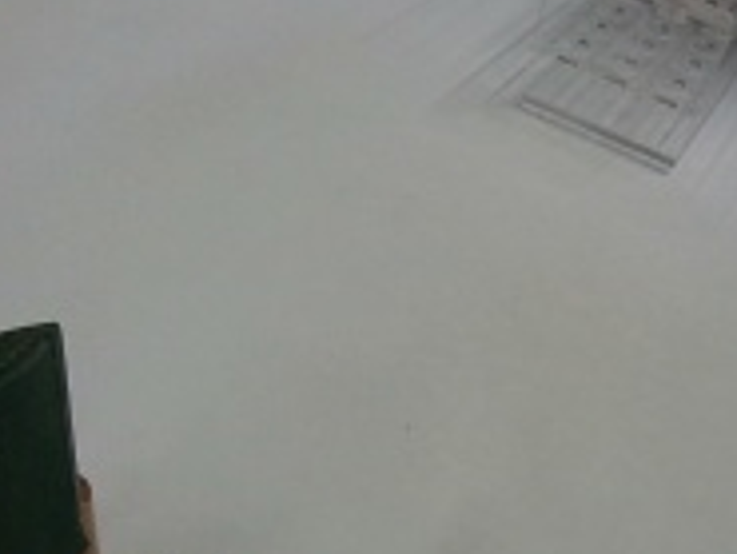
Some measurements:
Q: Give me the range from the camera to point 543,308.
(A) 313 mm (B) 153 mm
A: (A)
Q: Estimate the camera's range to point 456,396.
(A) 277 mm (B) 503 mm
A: (A)
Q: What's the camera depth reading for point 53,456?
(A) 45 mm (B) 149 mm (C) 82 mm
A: (C)
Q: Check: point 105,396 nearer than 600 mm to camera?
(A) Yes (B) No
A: (A)
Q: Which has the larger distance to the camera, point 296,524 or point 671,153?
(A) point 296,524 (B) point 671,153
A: (B)
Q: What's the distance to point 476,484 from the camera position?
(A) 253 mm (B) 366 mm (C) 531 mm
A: (A)
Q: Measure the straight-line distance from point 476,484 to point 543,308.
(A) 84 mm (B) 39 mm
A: (A)
